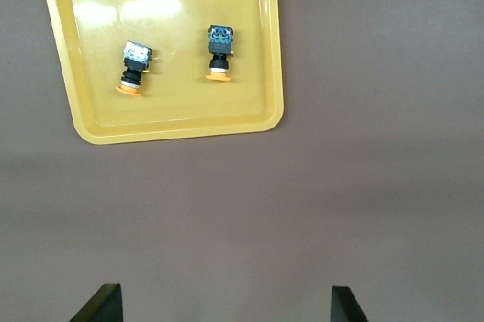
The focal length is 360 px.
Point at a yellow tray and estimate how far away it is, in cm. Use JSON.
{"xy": [158, 2], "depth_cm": 54.1}
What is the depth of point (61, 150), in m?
0.603
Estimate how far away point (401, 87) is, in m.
0.583
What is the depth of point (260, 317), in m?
0.704
